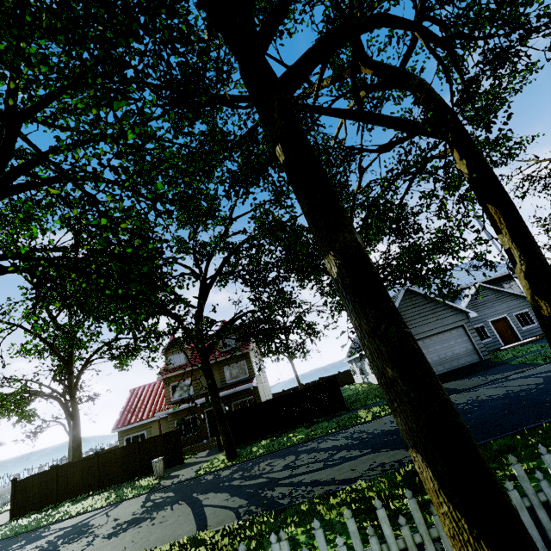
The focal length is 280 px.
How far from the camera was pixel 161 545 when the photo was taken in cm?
711

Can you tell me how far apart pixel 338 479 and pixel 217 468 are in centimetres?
868

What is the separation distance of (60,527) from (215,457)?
7095 mm

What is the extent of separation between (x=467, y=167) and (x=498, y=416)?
24.9 feet

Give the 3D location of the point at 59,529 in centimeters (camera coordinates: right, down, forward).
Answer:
(-920, 1085, 1175)

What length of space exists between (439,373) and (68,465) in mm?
25291

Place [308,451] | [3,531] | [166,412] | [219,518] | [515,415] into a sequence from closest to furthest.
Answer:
[219,518] → [515,415] → [308,451] → [3,531] → [166,412]

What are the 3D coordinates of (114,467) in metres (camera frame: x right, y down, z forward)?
(-10.55, 12.57, 18.00)

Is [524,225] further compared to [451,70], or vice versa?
[451,70]

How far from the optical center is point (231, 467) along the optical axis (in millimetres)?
13141

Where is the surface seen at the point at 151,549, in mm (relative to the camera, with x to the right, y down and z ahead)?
(-2969, 6543, 6574)

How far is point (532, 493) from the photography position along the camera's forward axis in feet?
9.99

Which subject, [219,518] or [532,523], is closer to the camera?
[532,523]

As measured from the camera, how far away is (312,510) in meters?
6.15

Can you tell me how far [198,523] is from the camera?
25.3 ft

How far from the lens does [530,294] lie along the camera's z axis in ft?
21.4

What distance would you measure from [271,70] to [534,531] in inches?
214

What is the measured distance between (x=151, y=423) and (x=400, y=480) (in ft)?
79.3

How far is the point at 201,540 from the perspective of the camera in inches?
258

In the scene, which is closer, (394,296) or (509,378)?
(509,378)

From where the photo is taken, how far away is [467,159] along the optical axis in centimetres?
777

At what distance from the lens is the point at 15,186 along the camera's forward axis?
11305 mm

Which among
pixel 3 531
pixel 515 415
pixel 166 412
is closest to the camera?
pixel 515 415
